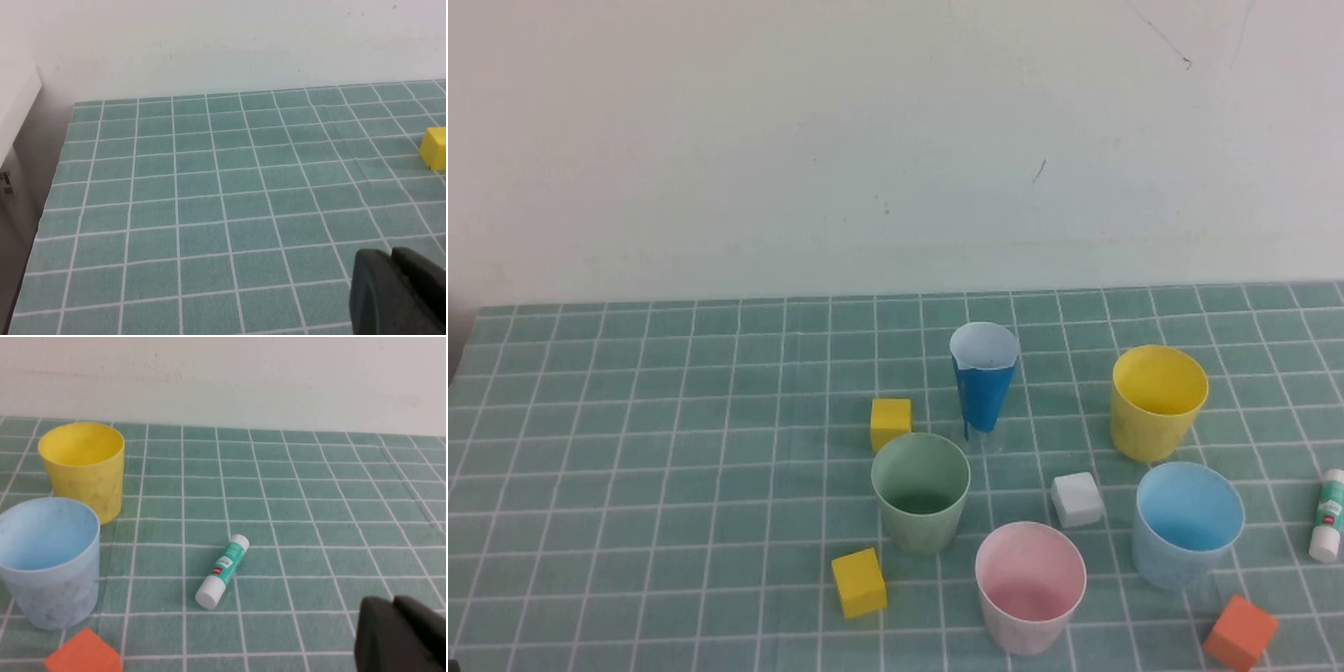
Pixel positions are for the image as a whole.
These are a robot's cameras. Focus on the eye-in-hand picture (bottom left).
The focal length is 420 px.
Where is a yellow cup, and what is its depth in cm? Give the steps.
Pixel: (84, 469)
Edges: (47, 472), (123, 473)
Size in pixels = √((123 − 47)² + (473 − 472)²) = 76 px
True size ≈ 7.2 cm
Depth = focal length × true size / size in pixels = 420 × 7.2 / 76 = 39.8 cm
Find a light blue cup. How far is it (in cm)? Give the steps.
Pixel: (48, 559)
Edges: (50, 497), (50, 629)
Size in pixels = 629 − 497 = 132 px
True size ≈ 11.3 cm
Depth = focal length × true size / size in pixels = 420 × 11.3 / 132 = 36.0 cm
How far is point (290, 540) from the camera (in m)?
0.474
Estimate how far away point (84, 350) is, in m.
0.566
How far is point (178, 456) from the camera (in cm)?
57.2
